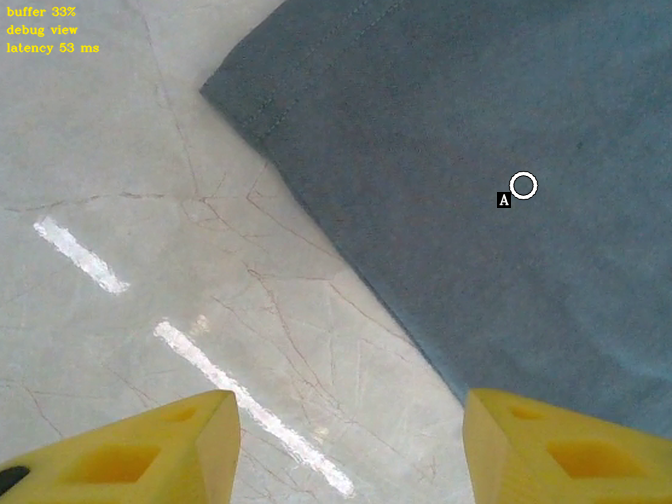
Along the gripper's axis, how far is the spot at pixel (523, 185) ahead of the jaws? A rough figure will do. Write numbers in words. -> nine centimetres
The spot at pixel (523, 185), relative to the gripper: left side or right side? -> right
